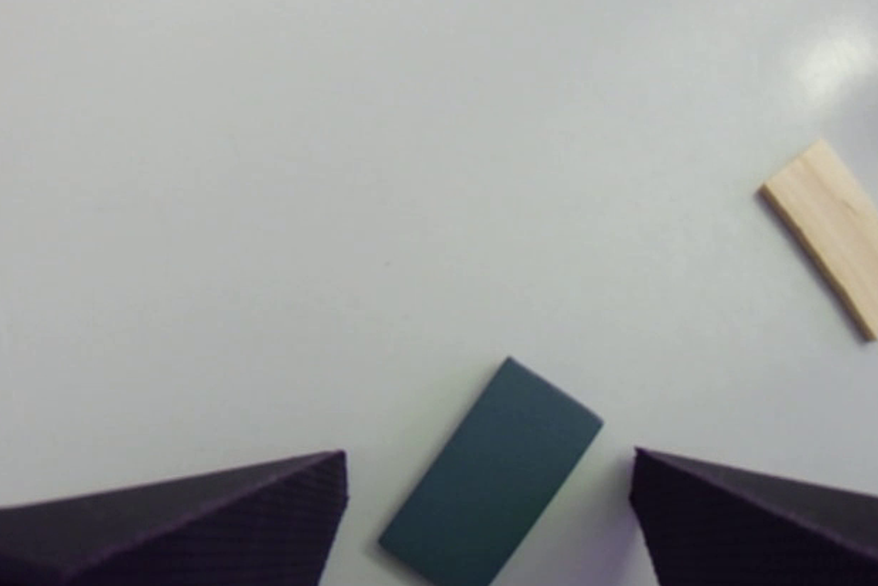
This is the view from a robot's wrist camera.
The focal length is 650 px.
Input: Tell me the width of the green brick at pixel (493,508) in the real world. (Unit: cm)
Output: 2.2 cm
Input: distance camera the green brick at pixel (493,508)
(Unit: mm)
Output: 112 mm
